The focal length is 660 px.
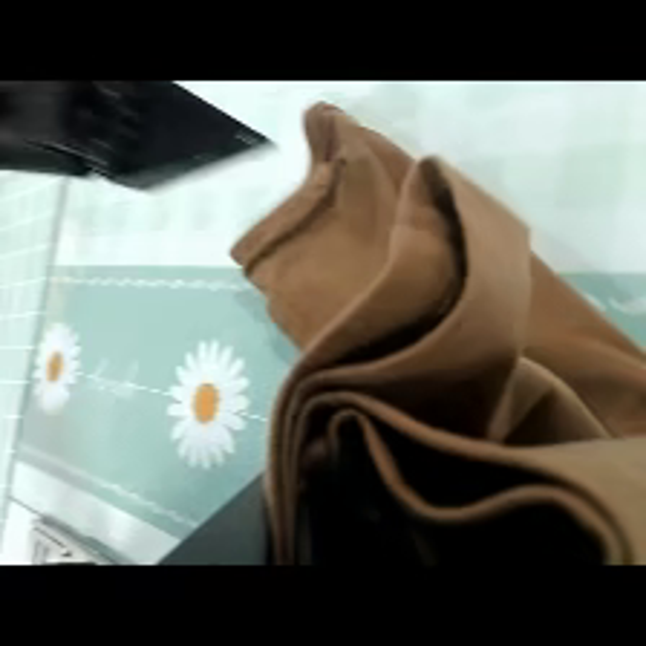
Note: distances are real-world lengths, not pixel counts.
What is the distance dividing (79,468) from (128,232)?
0.284 metres

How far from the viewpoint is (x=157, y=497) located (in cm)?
65.8

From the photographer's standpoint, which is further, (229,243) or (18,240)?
(18,240)

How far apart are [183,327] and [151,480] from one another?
0.519 ft

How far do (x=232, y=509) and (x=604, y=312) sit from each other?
0.311 m

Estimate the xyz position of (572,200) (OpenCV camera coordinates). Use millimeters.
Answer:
(182, -99, 414)

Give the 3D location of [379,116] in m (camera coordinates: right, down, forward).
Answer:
(0.079, -0.194, 0.530)

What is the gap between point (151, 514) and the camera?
66.1 cm

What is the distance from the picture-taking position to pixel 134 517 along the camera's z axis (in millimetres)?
682

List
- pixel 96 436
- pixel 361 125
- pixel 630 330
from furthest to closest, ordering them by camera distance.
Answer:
pixel 96 436 > pixel 361 125 > pixel 630 330

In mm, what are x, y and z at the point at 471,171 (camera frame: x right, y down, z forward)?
(134, -132, 466)

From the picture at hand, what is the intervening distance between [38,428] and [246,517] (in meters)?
0.774

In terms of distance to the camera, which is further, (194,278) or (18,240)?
(18,240)

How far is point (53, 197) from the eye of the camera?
92.1cm

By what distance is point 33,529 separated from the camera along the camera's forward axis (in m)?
0.818

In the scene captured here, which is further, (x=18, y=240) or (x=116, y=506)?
(x=18, y=240)

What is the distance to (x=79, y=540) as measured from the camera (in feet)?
2.443

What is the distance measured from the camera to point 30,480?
2.818 ft

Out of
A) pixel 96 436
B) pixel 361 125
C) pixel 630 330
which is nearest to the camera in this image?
pixel 630 330

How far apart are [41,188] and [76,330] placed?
0.843 feet

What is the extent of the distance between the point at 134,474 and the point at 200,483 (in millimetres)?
112

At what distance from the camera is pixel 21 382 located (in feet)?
3.005

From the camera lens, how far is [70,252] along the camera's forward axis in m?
0.866
